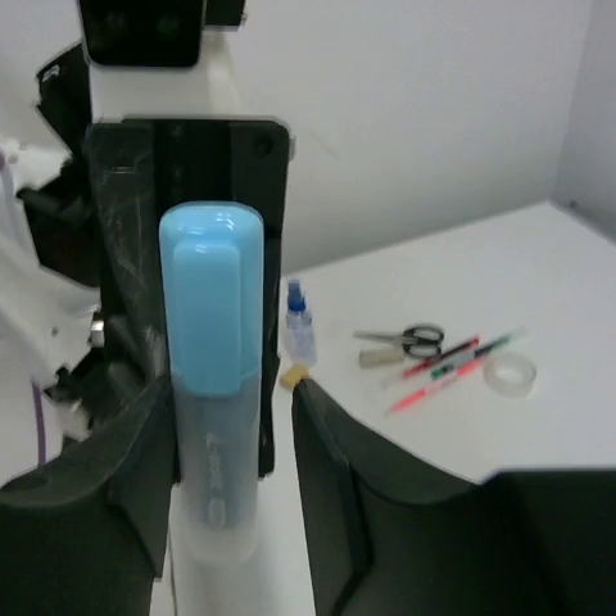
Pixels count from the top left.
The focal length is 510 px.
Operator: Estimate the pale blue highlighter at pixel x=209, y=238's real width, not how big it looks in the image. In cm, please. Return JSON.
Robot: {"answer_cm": 2.3}
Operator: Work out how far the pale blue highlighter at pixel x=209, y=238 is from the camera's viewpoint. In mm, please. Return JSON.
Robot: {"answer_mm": 112}
